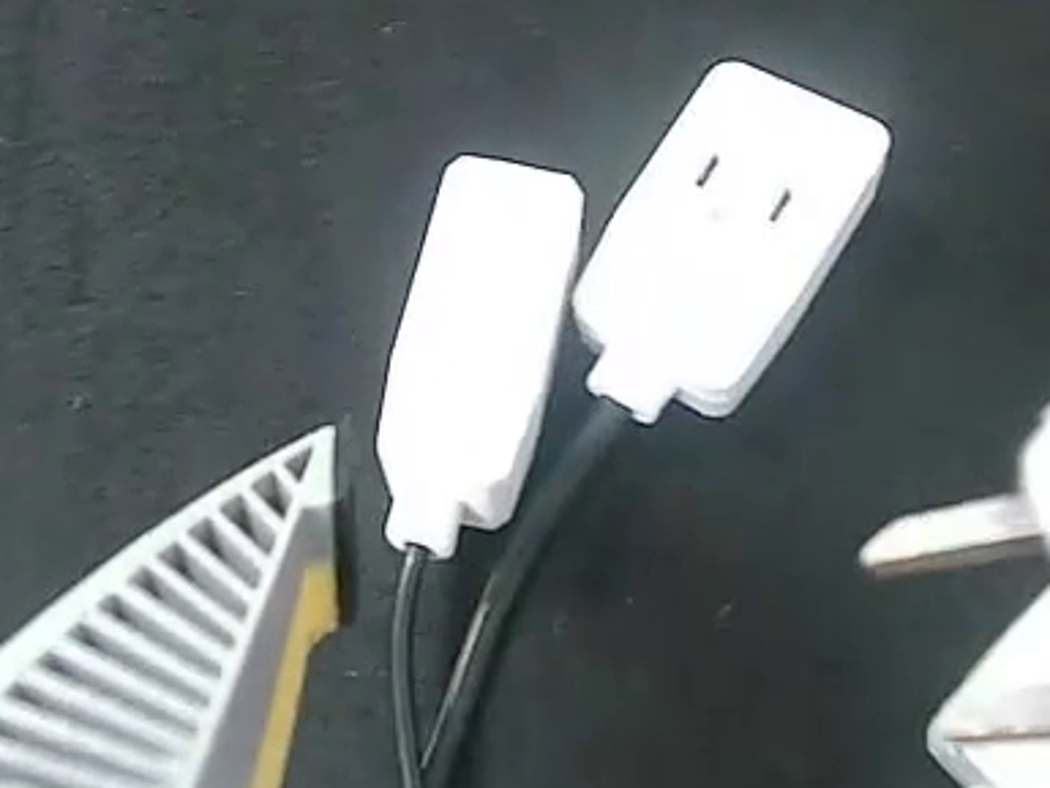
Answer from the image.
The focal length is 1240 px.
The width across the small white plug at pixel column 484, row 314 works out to 2 cm.
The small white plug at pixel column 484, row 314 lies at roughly 18 cm from the camera.
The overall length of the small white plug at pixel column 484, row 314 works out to 6 cm.
